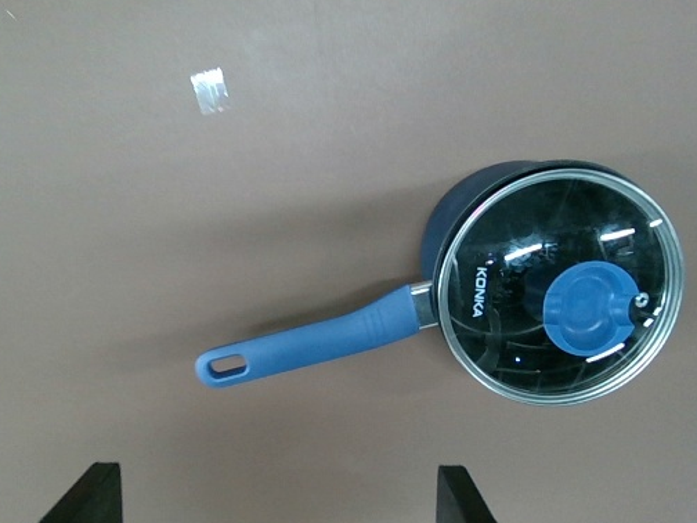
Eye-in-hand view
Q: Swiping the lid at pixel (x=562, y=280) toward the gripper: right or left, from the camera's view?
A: left
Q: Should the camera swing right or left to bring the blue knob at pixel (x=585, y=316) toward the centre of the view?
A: right
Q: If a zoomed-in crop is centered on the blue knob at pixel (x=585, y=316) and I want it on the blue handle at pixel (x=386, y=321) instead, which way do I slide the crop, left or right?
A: left
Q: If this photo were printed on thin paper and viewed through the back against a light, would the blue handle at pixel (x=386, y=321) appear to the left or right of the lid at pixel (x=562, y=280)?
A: right
